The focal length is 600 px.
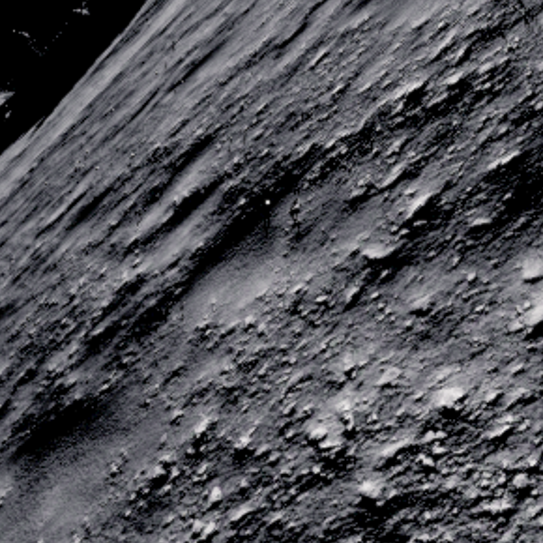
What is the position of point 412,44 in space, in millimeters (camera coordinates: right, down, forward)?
(838, -1282, 3751)

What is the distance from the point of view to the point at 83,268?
5852 mm

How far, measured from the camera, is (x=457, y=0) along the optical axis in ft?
12.1

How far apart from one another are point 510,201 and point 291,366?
3.36ft

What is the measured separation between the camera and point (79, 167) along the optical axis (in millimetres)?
10246

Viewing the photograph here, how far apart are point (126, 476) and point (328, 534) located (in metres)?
1.40

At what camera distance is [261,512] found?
6.39 feet

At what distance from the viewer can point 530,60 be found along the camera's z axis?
2.69 metres

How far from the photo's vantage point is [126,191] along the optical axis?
21.7ft

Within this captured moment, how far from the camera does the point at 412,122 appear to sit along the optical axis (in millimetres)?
3087

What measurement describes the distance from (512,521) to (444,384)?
515 mm

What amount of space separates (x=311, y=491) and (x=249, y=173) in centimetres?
281

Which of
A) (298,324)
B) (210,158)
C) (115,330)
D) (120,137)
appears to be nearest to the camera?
(298,324)

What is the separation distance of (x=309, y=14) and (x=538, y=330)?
194 inches

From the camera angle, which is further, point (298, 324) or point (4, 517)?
point (4, 517)

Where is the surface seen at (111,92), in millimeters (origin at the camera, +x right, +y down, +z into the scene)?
(-3628, -3925, 15126)

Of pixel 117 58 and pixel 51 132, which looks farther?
pixel 117 58

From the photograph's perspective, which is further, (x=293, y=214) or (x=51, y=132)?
(x=51, y=132)

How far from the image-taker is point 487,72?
114 inches

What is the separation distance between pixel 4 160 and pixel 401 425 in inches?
1545

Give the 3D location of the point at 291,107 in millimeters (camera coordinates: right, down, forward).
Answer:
(158, -1122, 4586)

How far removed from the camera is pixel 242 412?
2422 mm

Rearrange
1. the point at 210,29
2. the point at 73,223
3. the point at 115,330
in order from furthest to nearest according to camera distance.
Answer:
the point at 210,29 > the point at 73,223 > the point at 115,330
